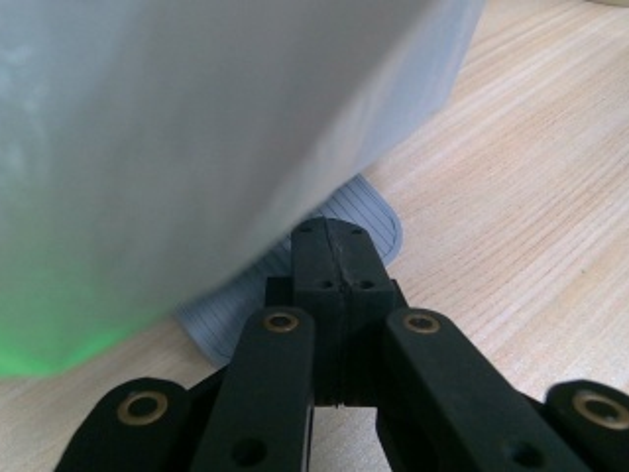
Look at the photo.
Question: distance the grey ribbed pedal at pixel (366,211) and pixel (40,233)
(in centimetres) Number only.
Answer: 9.3

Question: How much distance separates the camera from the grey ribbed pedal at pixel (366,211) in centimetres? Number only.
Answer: 12.5

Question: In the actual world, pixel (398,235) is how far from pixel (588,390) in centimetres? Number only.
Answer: 7.3

